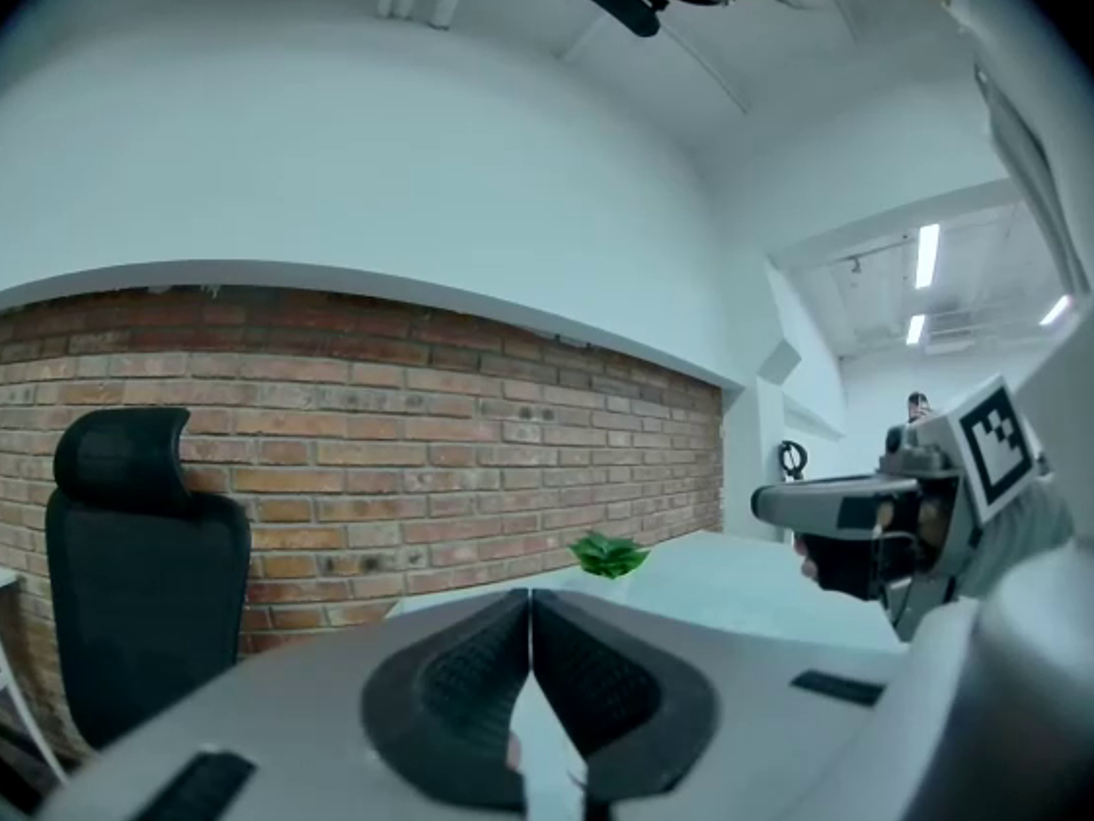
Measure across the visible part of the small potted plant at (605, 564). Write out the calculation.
Real size ~ 12.3 cm
Edges: (572, 548), (628, 576)
Size in the image = sqrt((628 - 572)**2 + (576 - 548)**2) = 63 px
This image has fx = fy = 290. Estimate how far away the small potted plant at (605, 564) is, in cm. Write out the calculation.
Distance = focal length * real size / size in the image = 290 * 12.3 / 63 = 56.6 cm
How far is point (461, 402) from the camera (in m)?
0.69
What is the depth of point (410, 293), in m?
0.55
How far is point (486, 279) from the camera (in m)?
0.59
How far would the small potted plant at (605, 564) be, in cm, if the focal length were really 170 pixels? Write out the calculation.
Distance = focal length * real size / size in the image = 170 * 12.3 / 63 = 33.2 cm
